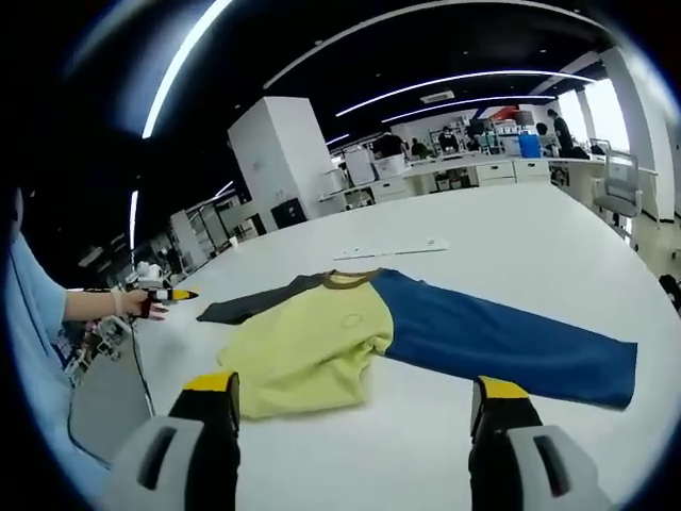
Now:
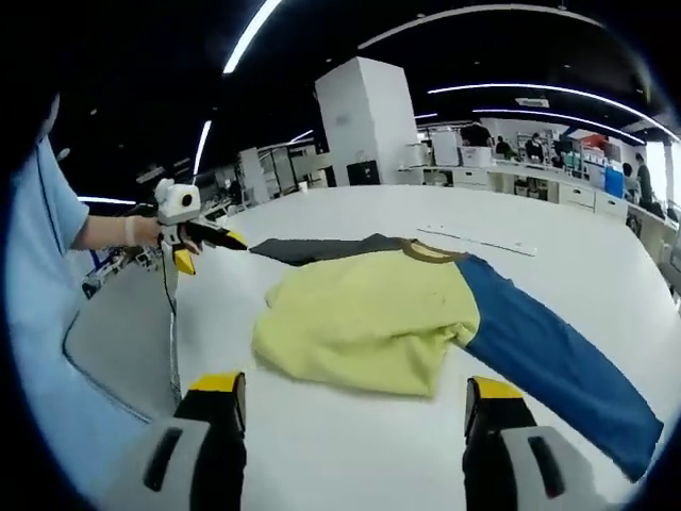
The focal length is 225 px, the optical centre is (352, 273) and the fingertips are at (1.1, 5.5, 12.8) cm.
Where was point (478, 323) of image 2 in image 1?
[392, 330]
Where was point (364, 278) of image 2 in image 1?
[292, 319]
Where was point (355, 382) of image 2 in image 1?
[298, 409]
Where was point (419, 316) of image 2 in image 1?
[341, 339]
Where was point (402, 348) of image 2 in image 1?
[329, 371]
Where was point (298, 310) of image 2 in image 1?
[242, 363]
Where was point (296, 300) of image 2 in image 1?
[240, 355]
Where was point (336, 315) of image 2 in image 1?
[273, 359]
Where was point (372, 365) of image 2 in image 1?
[308, 391]
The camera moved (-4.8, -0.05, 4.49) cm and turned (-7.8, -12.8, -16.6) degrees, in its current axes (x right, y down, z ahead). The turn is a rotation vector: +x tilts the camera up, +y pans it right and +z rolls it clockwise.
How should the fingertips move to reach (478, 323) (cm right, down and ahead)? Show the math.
In image 1: (392, 330)
Lens distortion: too large to triangulate
Estimated depth ≈ 21.6 cm
Right of the camera ≈ 13.9 cm
Down from the camera ≈ 5.4 cm
From the fingertips = (right, down, depth) - fingertips = (13.9, 5.4, 21.6) - (1.1, 5.5, 12.8) = (12.8, -0.1, 8.8) cm
Is that point where the fingertips would close? no
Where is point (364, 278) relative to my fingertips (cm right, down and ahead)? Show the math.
In image 1: (292, 319)
Lens distortion: too large to triangulate
Estimated depth ≈ 34.6 cm
Right of the camera = (x - centre x) × depth / focal length = (364 - 352) × 34.6 / 225 = 1.8 cm
Down from the camera = (y - centre y) × depth / focal length = (278 - 273) × 34.6 / 225 = 0.8 cm
From the fingertips = (right, down, depth) - fingertips = (1.8, 0.8, 34.6) - (1.1, 5.5, 12.8) = (0.7, -4.7, 21.8) cm
Is that point where the fingertips would close? no
